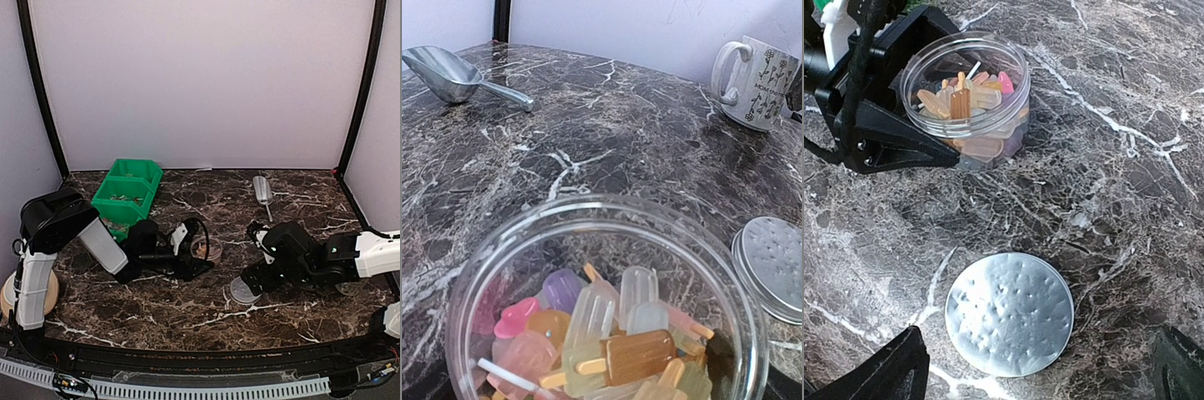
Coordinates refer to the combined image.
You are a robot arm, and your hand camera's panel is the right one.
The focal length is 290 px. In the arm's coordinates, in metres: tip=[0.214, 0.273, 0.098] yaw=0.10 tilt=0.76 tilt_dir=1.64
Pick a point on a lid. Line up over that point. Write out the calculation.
Lid: pixel (1009, 312)
Where the gripper would land: (1036, 322)
Error right in the picture: about -0.018 m
Error up in the picture: about 0.006 m
Picture right, in the arm's axes = (cos(yaw), sin(yaw)) = (cos(0.10), sin(0.10)) = (0.995, 0.100)
Picture up, in the arm's axes = (-sin(yaw), cos(yaw)) = (-0.100, 0.995)
Move = error right * picture right + error up * picture up = -0.018 * (0.995, 0.100) + 0.006 * (-0.100, 0.995) = (-0.019, 0.004) m
Target = tip + move = (0.214, 0.273) + (-0.019, 0.004) = (0.195, 0.277) m
Distance to move = sqrt((-0.019)^2 + 0.004^2) = 0.019 m
Lined up already (within 0.02 m)? 0.019 < 0.02, so yes
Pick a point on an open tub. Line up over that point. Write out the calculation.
Open tub: pixel (998, 133)
Where the gripper would land: (1036, 322)
Error right in the picture: about -0.025 m
Error up in the picture: about 0.114 m
Picture right, in the arm's axes = (cos(yaw), sin(yaw)) = (cos(0.10), sin(0.10)) = (0.995, 0.100)
Picture up, in the arm's axes = (-sin(yaw), cos(yaw)) = (-0.100, 0.995)
Move = error right * picture right + error up * picture up = -0.025 * (0.995, 0.100) + 0.114 * (-0.100, 0.995) = (-0.036, 0.111) m
Target = tip + move = (0.214, 0.273) + (-0.036, 0.111) = (0.178, 0.384) m
Distance to move = sqrt((-0.036)^2 + 0.111^2) = 0.117 m
Lined up already (within 0.02 m)? 0.117 >= 0.02, so no
